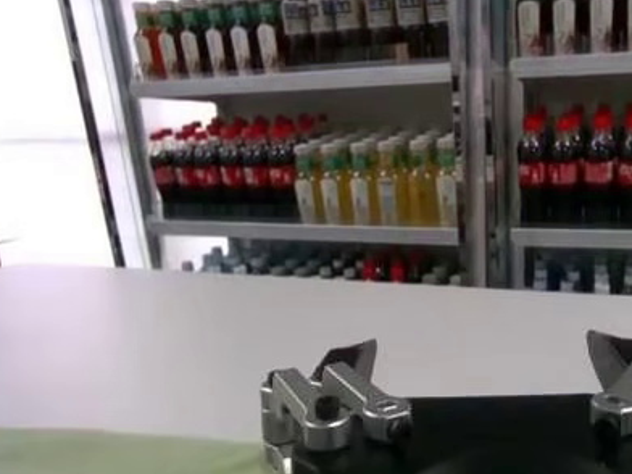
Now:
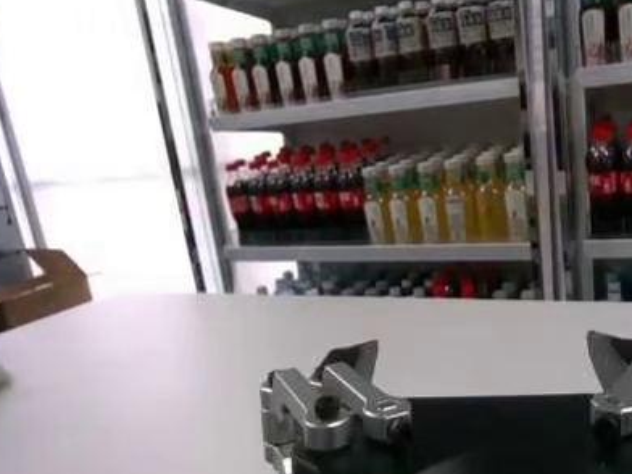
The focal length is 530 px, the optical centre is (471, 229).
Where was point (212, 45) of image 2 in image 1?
[136, 6]
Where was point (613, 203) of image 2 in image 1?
[540, 193]
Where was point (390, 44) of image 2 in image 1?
[327, 20]
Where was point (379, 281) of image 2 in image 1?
[311, 260]
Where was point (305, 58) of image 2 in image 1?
[237, 28]
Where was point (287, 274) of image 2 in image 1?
[216, 250]
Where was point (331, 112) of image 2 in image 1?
[264, 85]
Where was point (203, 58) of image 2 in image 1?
[129, 18]
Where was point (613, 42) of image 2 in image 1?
[548, 35]
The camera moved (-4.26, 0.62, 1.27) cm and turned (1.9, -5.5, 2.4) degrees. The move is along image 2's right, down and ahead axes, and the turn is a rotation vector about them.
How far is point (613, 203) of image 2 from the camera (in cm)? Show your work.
In image 1: (540, 193)
Lens distortion: small
With the camera's turn undone = (540, 193) rotated by (-1.9, 5.5, -2.4) degrees = (591, 206)
Disparity in x = 591 - 613 = -22 px
Pixels from centre = 591 - 471 = 120 px
Depth = (focal length · move right - pixels from centre · move ahead) / disparity = (530 · (-4.26) - 120 · 1.27) / (-22) = (-2257.8 - 152.4) / (-22) = -2410.2 / (-22) = 109.6 cm
